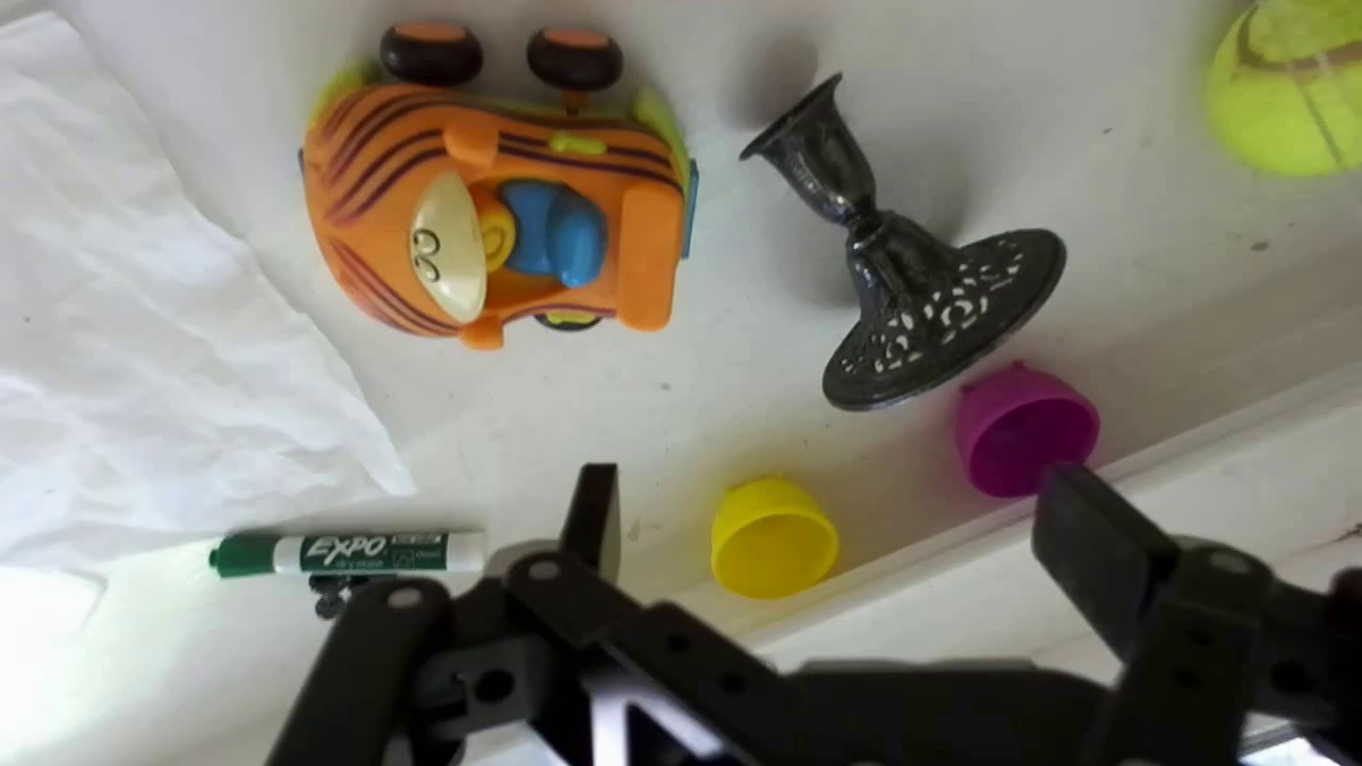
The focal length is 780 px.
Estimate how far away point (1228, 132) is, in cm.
27.0
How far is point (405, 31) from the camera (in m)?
0.23
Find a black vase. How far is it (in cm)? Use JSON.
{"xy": [904, 272], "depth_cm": 25.7}
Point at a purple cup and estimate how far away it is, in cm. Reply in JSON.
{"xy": [1026, 430], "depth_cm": 35.9}
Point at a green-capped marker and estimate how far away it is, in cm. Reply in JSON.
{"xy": [372, 551], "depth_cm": 36.4}
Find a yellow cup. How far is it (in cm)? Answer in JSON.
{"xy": [776, 537], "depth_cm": 36.2}
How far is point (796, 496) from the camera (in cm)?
36.2
